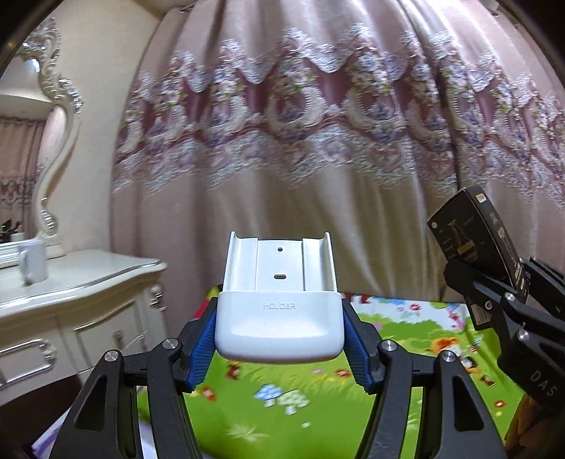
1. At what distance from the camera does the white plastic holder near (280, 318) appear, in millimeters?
approx. 100 mm
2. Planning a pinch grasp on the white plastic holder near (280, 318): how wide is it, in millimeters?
approx. 64 mm
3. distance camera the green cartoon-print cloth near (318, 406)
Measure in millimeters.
approx. 308 mm
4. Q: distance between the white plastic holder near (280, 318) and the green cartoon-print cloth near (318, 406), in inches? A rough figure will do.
approx. 13 in
